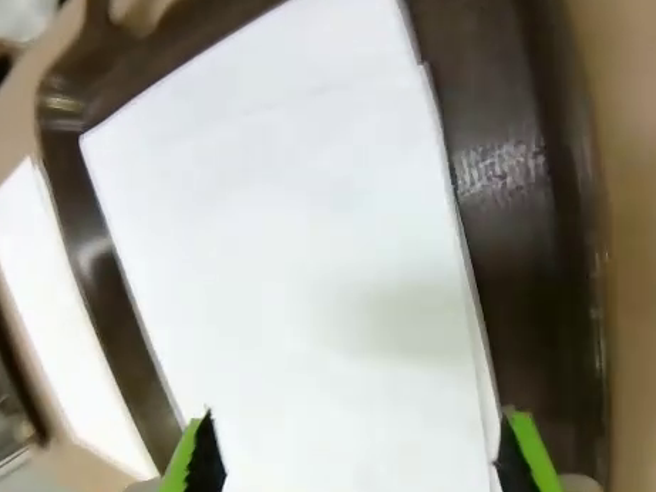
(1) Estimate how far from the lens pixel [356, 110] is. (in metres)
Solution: roughly 0.157 metres
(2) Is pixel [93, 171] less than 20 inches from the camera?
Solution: yes
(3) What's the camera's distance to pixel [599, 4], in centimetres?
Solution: roughly 10.7 centimetres
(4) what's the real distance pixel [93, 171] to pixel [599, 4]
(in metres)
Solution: roughly 0.264 metres
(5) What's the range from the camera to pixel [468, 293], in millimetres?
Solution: roughly 153 millimetres
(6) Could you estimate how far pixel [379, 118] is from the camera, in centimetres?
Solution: roughly 15.3 centimetres
